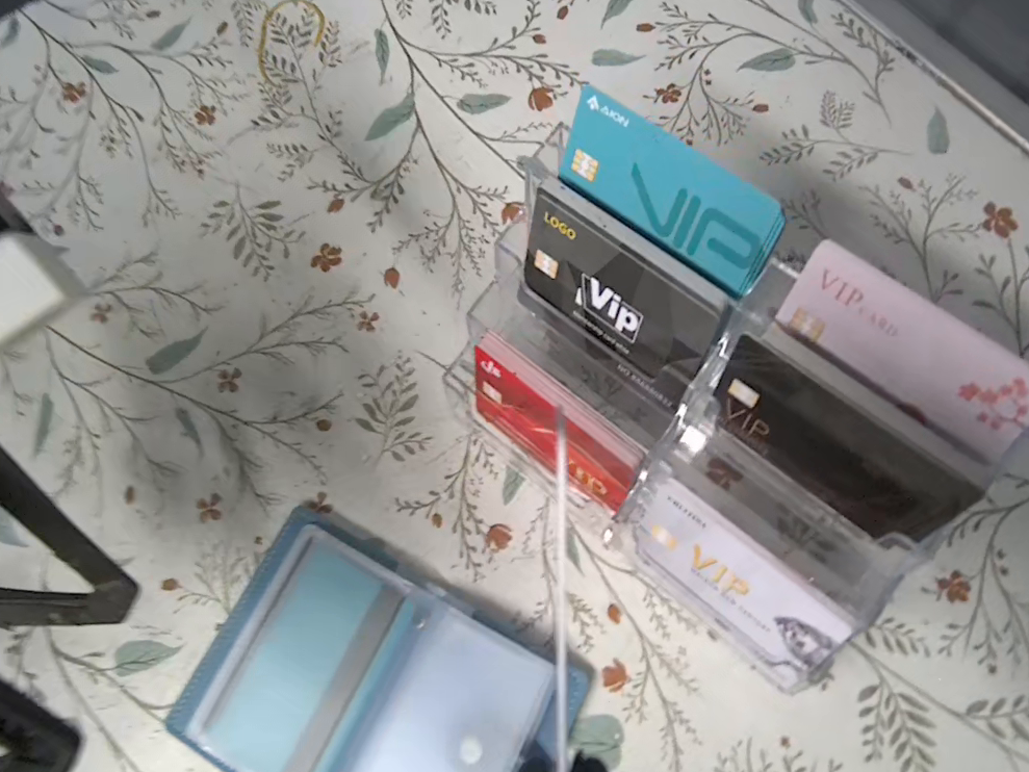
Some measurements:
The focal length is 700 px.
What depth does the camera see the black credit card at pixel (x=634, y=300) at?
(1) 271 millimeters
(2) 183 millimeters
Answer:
1
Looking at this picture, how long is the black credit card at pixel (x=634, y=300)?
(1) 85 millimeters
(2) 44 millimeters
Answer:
1
